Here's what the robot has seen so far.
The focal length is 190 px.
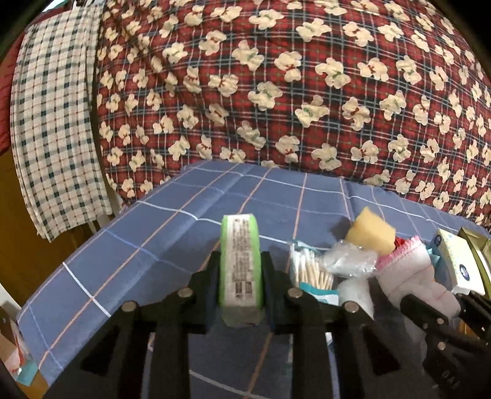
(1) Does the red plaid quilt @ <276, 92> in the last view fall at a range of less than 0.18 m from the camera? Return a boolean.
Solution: False
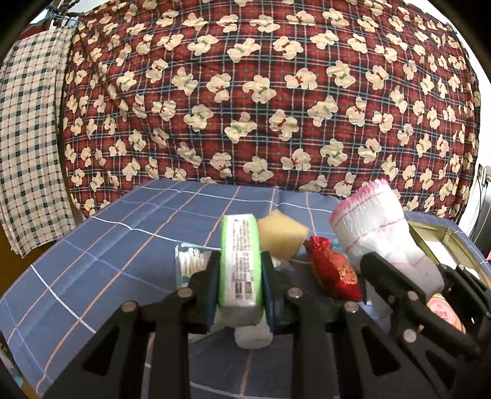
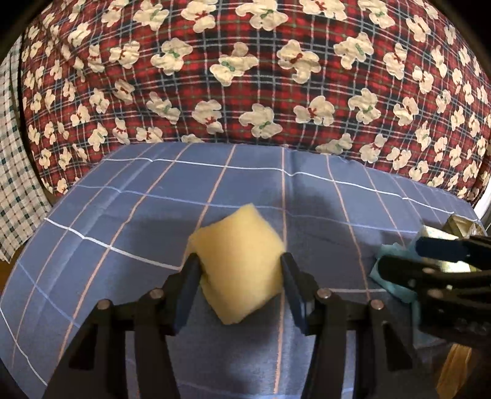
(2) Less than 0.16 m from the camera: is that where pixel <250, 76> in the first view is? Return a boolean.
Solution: False
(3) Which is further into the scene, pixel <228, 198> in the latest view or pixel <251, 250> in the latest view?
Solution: Pixel <228, 198> in the latest view.
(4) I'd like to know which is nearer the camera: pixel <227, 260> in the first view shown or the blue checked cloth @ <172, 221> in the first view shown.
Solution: Pixel <227, 260> in the first view shown.
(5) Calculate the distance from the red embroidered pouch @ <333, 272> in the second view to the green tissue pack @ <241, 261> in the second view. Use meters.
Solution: 0.124 m.
